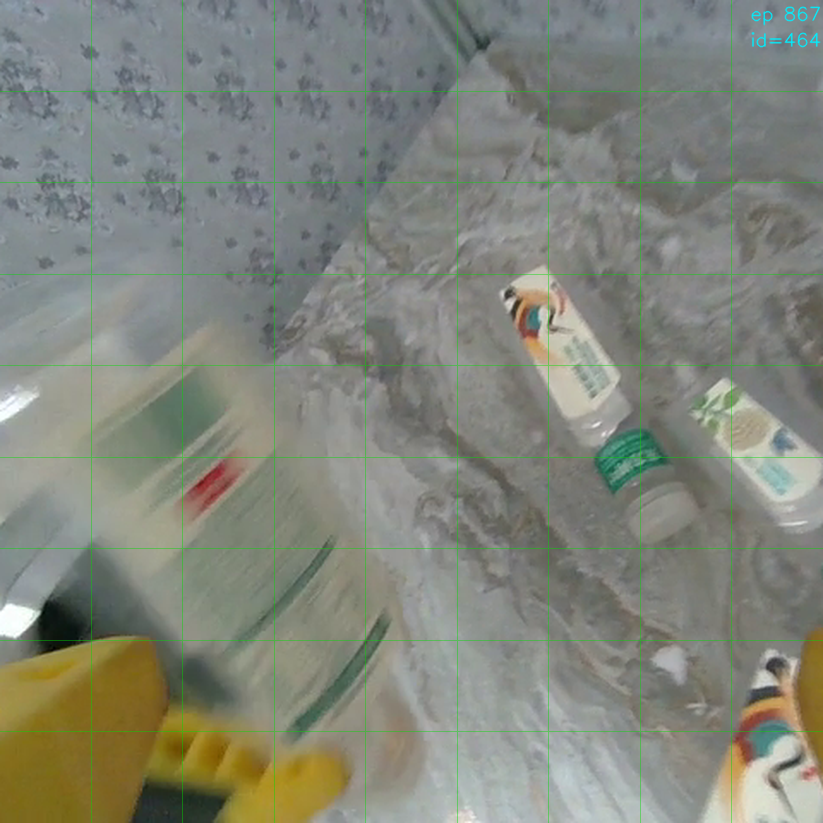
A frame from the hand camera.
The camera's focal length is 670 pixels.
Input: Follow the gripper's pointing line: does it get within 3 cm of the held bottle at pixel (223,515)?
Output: nope
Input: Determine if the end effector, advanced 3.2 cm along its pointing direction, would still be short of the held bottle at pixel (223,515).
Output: yep
